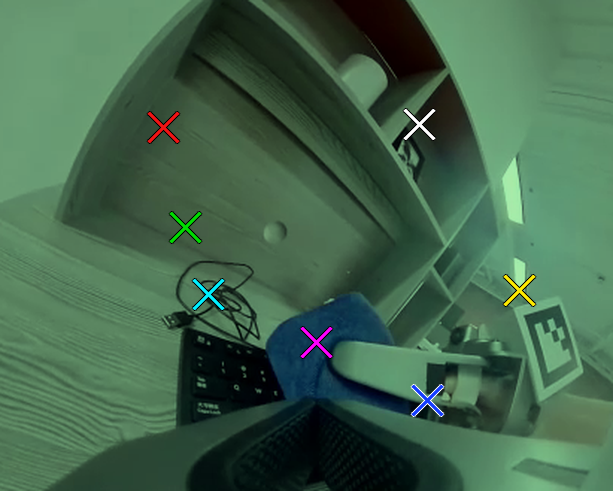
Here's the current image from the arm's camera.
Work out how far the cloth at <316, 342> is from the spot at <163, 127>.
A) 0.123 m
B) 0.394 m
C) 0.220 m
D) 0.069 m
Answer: B
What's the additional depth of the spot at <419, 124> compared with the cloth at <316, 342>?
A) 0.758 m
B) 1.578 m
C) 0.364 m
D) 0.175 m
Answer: C
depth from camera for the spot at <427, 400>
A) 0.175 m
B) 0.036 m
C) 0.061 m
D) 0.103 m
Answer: D
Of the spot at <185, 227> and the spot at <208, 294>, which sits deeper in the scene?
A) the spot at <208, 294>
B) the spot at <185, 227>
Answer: B
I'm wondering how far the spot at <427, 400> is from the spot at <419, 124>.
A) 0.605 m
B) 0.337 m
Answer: A
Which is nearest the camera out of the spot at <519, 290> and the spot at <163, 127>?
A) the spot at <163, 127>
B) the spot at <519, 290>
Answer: A
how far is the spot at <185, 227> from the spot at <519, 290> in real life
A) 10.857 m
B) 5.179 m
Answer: B
